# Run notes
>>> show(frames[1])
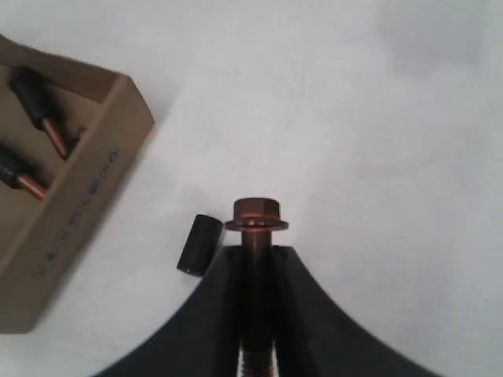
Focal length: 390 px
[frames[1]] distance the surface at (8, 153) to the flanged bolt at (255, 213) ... 0.213 m
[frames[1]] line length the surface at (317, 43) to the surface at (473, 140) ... 0.131 m
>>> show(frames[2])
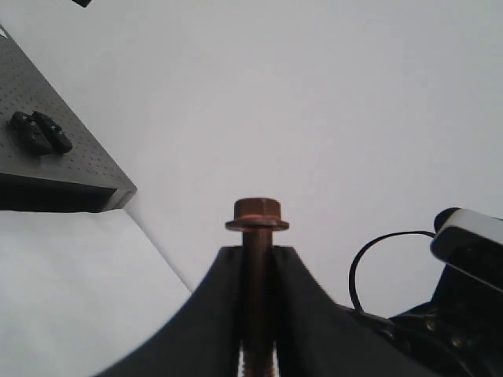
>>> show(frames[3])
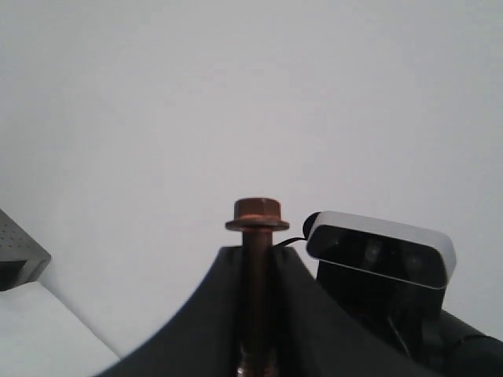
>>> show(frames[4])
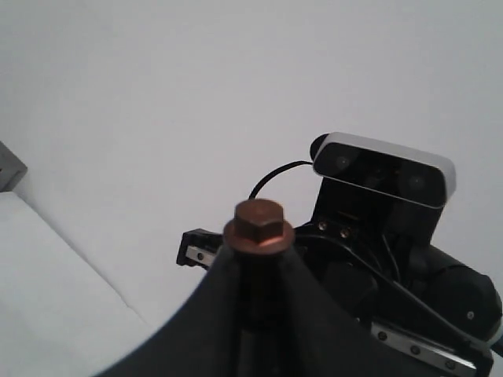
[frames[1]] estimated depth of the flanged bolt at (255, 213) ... 0.110 m
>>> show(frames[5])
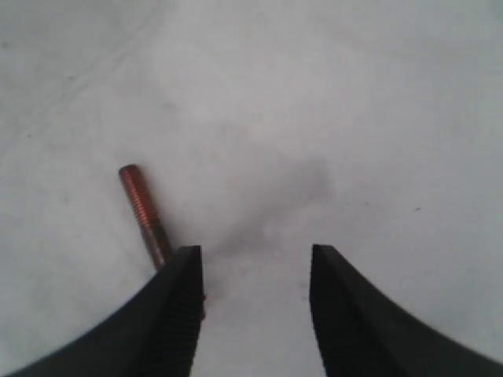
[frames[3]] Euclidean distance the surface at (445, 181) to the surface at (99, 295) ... 0.648 m
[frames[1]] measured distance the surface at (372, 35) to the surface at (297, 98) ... 0.079 m
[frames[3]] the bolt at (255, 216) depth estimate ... 0.112 m
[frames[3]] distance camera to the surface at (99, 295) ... 0.741 m
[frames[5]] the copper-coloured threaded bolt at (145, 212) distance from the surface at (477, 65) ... 0.230 m
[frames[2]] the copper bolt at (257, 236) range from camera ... 0.113 m
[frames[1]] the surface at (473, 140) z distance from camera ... 0.266 m
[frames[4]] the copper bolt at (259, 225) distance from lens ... 0.105 m
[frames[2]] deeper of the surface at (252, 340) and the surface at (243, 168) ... the surface at (243, 168)
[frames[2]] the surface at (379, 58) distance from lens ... 0.673 m
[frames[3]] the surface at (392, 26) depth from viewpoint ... 0.678 m
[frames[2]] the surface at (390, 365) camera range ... 0.061 m
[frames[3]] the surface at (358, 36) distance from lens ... 0.688 m
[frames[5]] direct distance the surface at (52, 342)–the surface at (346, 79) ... 0.205 m
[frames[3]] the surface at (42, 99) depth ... 0.817 m
